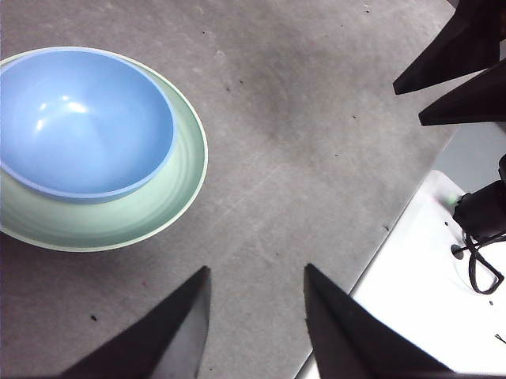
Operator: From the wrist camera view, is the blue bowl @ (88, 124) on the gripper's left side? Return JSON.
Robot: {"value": true}
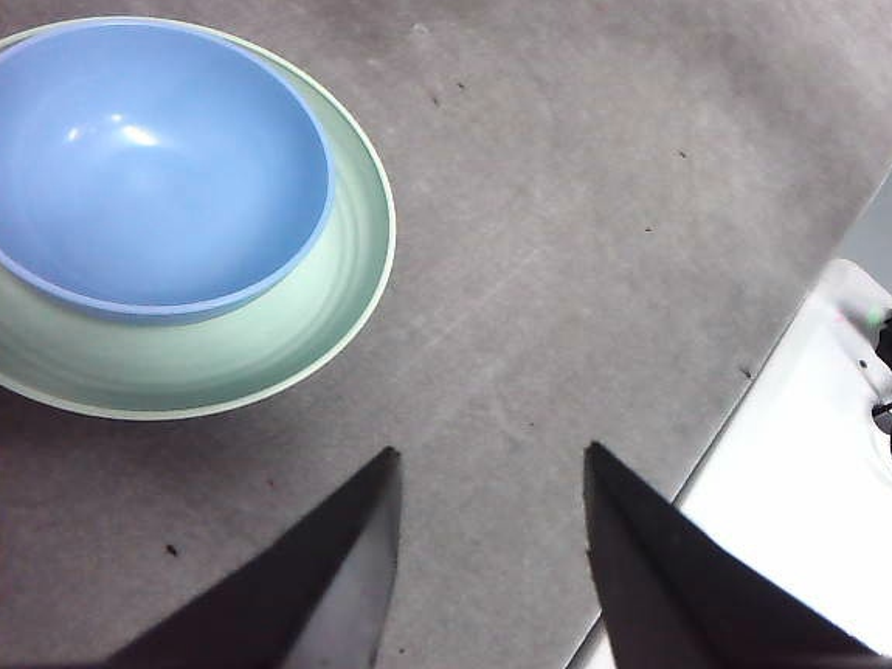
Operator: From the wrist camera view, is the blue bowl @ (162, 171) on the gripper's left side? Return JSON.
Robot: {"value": true}
